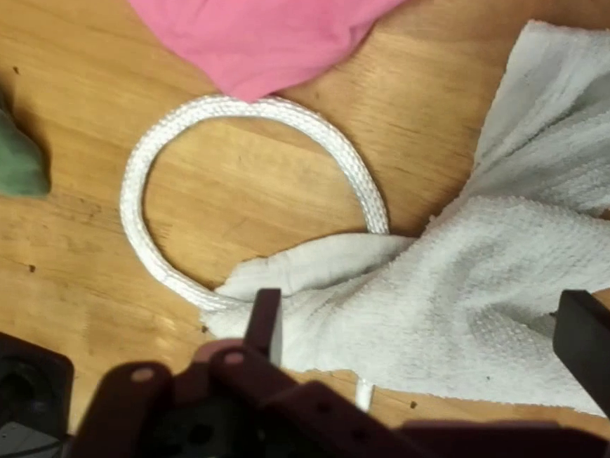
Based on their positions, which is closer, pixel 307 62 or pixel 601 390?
pixel 601 390

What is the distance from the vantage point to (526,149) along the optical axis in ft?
0.889

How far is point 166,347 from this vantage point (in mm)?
396

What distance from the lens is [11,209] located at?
384 millimetres

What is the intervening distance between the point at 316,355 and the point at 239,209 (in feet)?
0.352

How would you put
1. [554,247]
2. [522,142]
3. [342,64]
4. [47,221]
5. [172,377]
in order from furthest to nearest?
[47,221], [342,64], [522,142], [554,247], [172,377]

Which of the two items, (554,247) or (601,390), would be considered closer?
(601,390)

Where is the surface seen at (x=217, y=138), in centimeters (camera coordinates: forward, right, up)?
(32.9, -5.5, 5.7)

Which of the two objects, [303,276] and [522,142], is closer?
[522,142]

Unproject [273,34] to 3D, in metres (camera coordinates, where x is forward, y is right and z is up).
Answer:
(0.282, -0.017, 0.106)

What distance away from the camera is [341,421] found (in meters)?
0.087

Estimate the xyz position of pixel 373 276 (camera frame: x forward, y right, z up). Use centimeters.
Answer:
(29.2, 3.9, -2.7)

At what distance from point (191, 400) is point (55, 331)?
1.164ft

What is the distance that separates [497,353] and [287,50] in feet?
0.653

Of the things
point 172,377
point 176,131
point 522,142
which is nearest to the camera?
point 172,377

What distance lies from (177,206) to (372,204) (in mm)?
134

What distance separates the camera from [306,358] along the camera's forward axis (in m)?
0.331

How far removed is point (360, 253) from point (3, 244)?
272mm

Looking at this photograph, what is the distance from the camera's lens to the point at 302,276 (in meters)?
0.340

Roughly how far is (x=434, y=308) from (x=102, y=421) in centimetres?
20.6

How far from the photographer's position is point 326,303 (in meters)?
0.311

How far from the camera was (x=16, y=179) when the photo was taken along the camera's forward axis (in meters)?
0.353

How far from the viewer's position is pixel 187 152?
337mm
